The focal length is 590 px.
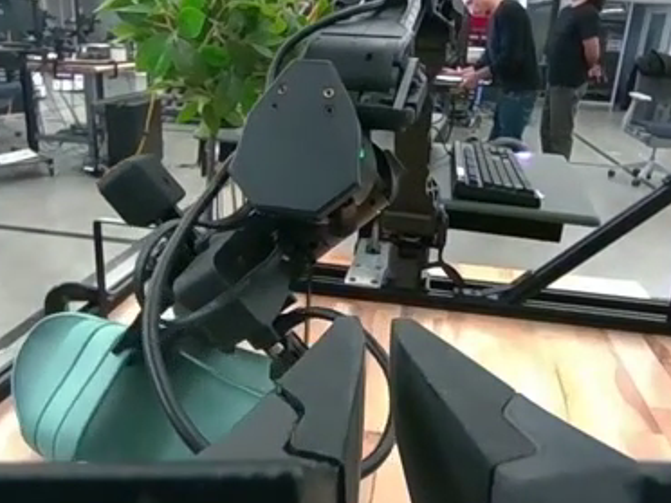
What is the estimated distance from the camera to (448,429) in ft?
0.231

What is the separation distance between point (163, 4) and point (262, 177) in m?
0.402

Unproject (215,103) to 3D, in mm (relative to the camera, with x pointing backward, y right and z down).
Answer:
(-652, -135, -167)

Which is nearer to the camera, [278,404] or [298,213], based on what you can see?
[278,404]

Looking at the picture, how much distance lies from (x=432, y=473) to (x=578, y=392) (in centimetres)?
69.6

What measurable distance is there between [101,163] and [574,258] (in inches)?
192.42

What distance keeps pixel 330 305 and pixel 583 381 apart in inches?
14.19

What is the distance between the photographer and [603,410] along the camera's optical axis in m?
0.668

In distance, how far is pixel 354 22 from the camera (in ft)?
1.130

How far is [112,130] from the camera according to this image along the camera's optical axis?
490.7cm

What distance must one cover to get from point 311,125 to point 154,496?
0.242m

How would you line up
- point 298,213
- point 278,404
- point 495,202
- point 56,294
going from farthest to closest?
1. point 495,202
2. point 56,294
3. point 298,213
4. point 278,404

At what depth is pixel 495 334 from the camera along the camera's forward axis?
2.727ft

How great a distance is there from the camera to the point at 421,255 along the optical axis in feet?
2.983

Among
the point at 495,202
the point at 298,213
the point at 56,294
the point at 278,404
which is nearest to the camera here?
the point at 278,404

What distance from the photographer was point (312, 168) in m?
0.264

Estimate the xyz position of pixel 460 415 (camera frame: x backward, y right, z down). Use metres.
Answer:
(-0.068, 0.014, 0.019)

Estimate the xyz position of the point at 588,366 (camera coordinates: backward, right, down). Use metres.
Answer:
(-0.761, 0.327, 0.149)

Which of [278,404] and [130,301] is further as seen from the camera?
[130,301]

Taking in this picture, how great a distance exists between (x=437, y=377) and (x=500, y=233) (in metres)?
1.206

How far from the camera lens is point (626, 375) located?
74.3 centimetres

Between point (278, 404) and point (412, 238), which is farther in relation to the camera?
point (412, 238)

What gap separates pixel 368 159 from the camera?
285mm
